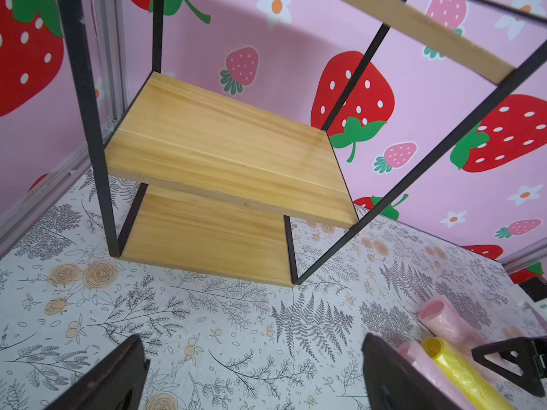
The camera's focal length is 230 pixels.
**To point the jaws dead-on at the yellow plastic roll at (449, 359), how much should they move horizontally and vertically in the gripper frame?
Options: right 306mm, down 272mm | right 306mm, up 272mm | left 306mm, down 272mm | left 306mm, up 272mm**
right 306mm, down 272mm

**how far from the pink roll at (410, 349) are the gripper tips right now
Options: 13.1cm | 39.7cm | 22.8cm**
39.7cm

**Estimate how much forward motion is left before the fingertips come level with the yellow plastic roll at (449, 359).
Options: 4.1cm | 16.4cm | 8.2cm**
16.4cm

